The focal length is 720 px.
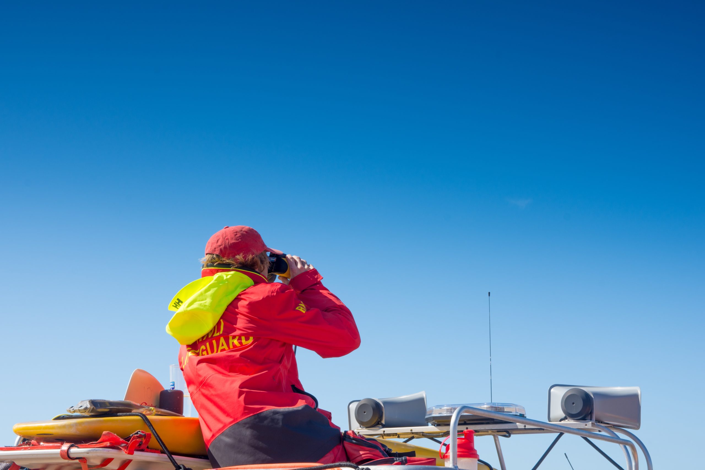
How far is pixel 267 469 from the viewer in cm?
355

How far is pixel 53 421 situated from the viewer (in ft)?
13.3

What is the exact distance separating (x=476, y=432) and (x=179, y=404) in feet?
9.21

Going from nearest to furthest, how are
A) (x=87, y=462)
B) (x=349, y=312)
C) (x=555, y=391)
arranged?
1. (x=87, y=462)
2. (x=349, y=312)
3. (x=555, y=391)

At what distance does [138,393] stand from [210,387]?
4.15 ft

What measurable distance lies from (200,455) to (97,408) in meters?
0.69

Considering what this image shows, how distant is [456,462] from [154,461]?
1.68m

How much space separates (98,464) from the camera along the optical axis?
3.78 metres

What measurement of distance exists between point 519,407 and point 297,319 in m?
2.48

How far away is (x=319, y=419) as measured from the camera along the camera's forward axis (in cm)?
399

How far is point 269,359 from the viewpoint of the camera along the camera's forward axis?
164 inches

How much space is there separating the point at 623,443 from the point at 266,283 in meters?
2.65

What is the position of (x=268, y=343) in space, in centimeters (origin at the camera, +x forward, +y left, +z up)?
(419, 49, -63)

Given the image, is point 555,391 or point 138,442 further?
point 555,391

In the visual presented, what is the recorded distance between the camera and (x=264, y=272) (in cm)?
466

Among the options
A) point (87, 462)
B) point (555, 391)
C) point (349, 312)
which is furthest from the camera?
point (555, 391)

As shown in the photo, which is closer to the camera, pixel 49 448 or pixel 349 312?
pixel 49 448

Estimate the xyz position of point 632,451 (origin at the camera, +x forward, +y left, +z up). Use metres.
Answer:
(4.86, -1.90, -1.47)

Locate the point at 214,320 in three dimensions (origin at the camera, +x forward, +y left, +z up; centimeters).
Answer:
(419, 81, -50)

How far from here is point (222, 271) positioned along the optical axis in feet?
14.7

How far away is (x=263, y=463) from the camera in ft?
12.4

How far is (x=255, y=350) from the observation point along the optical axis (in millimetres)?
4117
